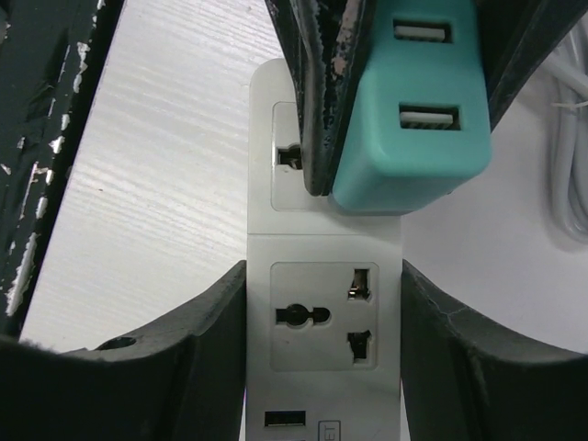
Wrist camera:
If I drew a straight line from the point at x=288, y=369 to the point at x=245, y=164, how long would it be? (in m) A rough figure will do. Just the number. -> 0.12
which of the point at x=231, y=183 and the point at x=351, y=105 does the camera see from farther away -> point at x=231, y=183
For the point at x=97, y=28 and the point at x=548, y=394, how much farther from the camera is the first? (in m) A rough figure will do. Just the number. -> 0.16
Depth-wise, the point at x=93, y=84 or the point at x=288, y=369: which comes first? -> point at x=288, y=369
